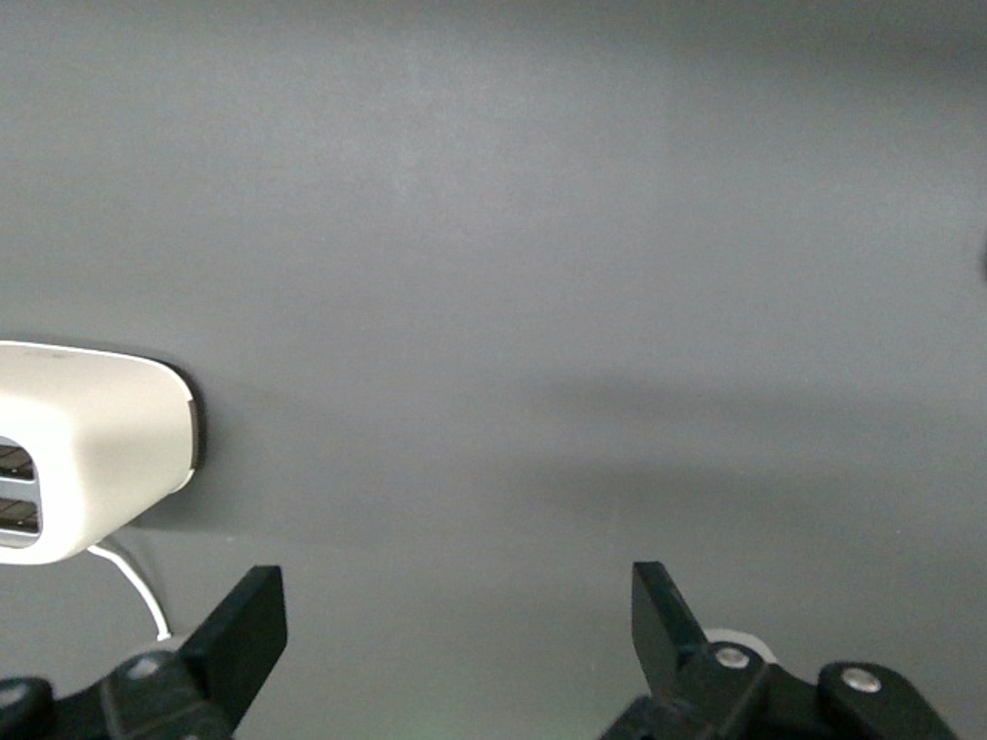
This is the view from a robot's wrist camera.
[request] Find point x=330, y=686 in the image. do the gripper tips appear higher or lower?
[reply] higher
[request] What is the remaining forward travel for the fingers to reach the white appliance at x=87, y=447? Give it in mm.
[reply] 259 mm
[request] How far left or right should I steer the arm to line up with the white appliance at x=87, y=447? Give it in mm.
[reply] left 285 mm
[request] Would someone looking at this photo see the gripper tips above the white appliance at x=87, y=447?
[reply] no
